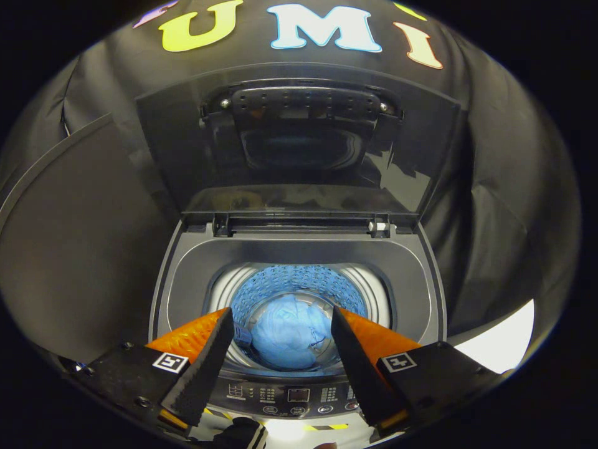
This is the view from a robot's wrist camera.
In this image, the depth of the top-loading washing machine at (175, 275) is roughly 22.2 cm.
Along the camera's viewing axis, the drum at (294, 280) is 29.8 cm out.
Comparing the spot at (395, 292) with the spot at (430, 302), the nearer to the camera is the spot at (430, 302).
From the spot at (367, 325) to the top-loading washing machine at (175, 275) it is 23.3 cm.
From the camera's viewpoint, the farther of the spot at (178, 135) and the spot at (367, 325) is the spot at (178, 135).
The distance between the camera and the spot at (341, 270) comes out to 30.3 cm.
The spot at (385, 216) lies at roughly 27.5 cm from the camera.
